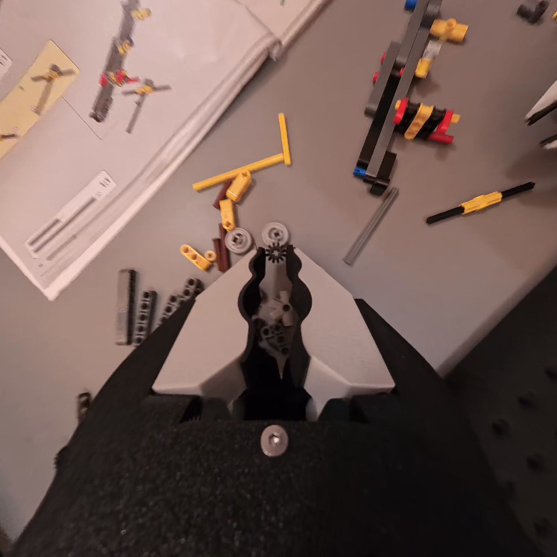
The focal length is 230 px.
Question: Give me the range from the camera to the spot at x=343, y=180.
[a] 17.1 centimeters
[b] 35.4 centimeters
Answer: [a] 17.1 centimeters

Question: Need to know if the grey table at x=316, y=90 is further from the camera than the small black gear at x=275, y=254.
[a] Yes
[b] No
Answer: [a] Yes

Question: Give the depth of the yellow sleeve at x=480, y=200 relative to the camera.
[a] 24.5 centimeters
[b] 15.4 centimeters
Answer: [b] 15.4 centimeters

Question: Which has more distance from the camera: the spot at x=408, y=122 or the spot at x=222, y=368?
[a] the spot at x=408, y=122
[b] the spot at x=222, y=368
Answer: [a] the spot at x=408, y=122

Question: What is the distance between the camera and the spot at x=157, y=240?
[a] 38.2 centimeters
[b] 8.4 centimeters
[c] 3.9 centimeters
[d] 17.9 centimeters
Answer: [d] 17.9 centimeters

Question: From the camera, how far is the spot at x=172, y=357?
[a] 7.2 centimeters
[b] 3.8 centimeters
Answer: [a] 7.2 centimeters

Question: Has the spot at x=339, y=446 got more than 2 centimeters of space between it and the camera?
[a] No
[b] Yes
Answer: [b] Yes

